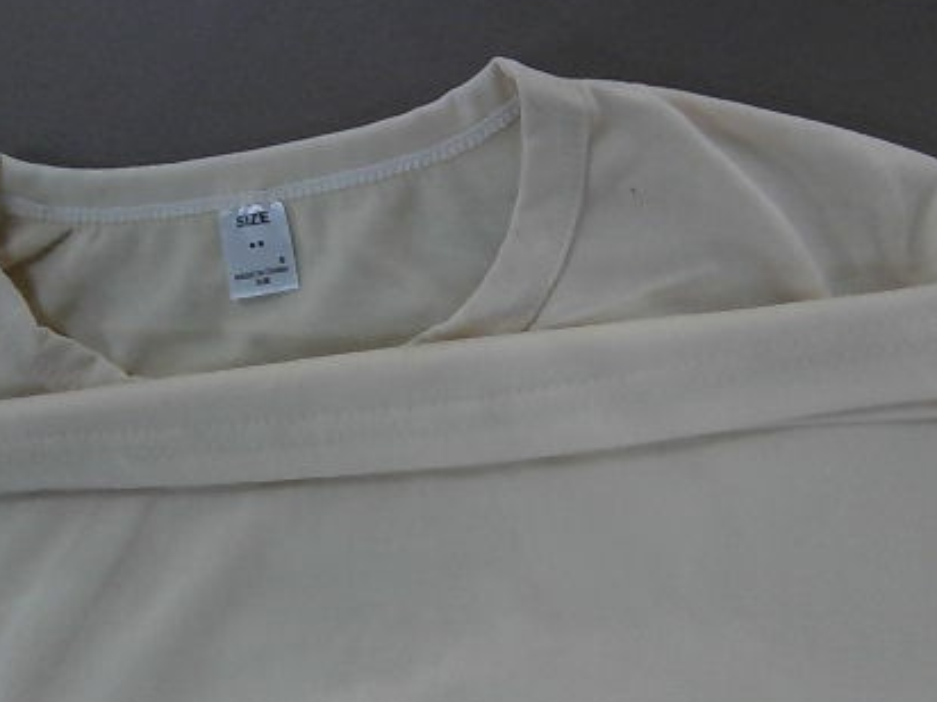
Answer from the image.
Tell me how wide the small white neck label is. Give it in m. Just the number.
0.021

